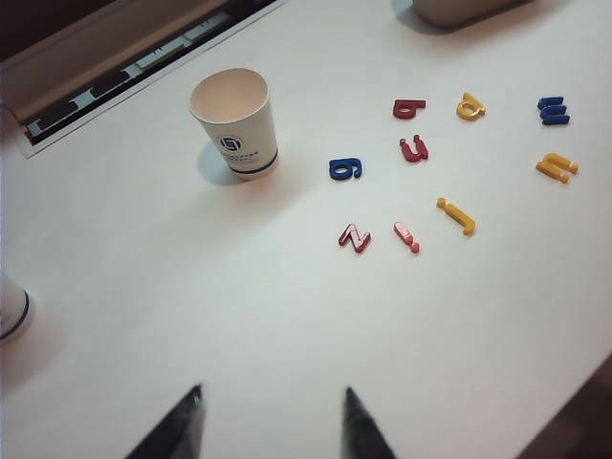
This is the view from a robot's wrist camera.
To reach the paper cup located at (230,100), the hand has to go left.
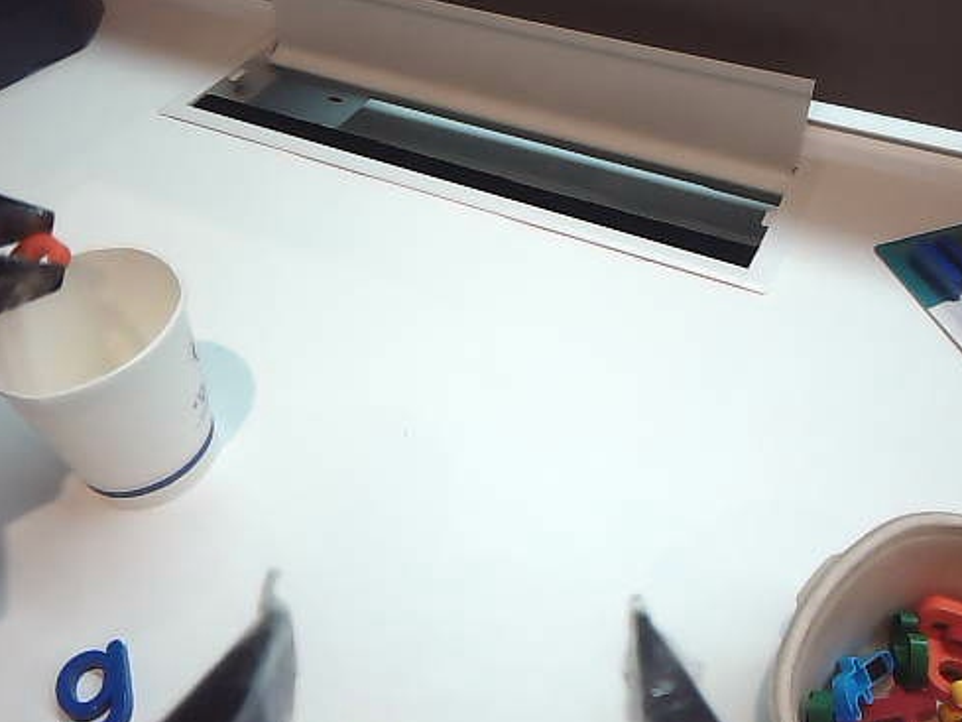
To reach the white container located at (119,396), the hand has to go left.
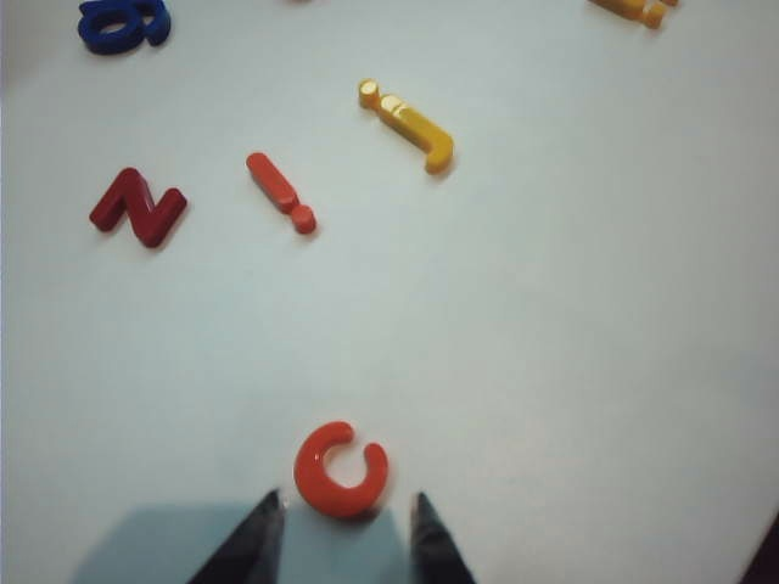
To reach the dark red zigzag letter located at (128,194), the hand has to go left.
